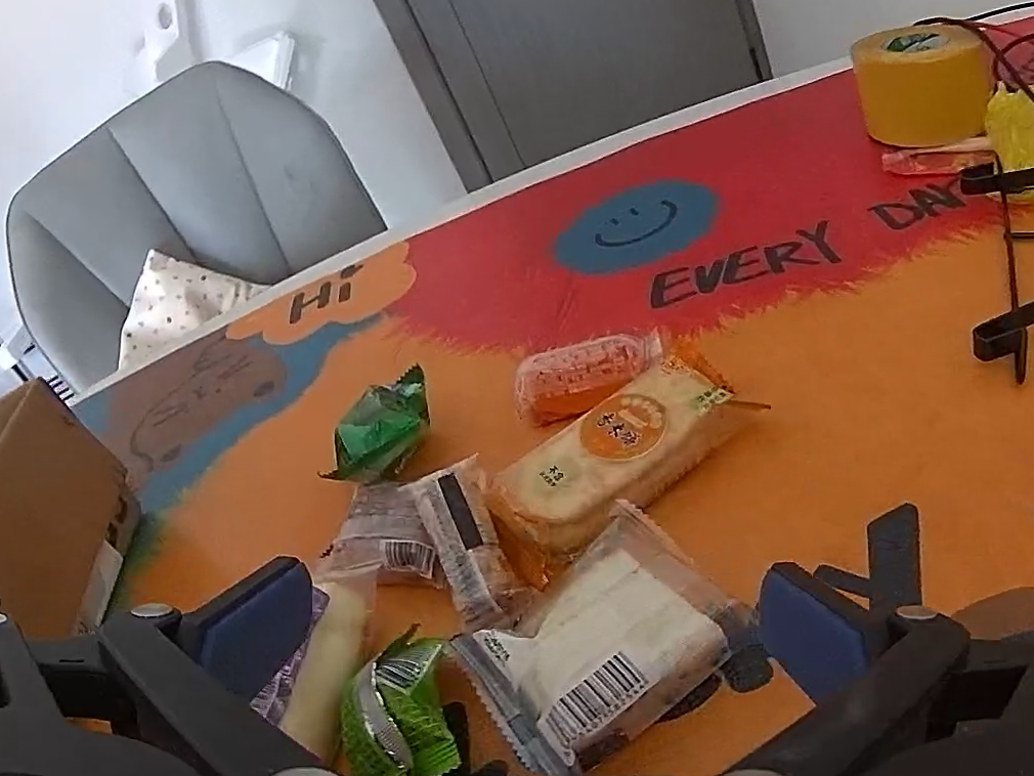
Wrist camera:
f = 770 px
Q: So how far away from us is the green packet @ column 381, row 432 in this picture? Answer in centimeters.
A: roughly 31 centimeters
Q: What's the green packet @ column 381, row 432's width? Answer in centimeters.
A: roughly 3 centimeters
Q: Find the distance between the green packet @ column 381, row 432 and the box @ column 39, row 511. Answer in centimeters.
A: roughly 17 centimeters
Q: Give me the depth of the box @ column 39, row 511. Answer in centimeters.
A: roughly 30 centimeters
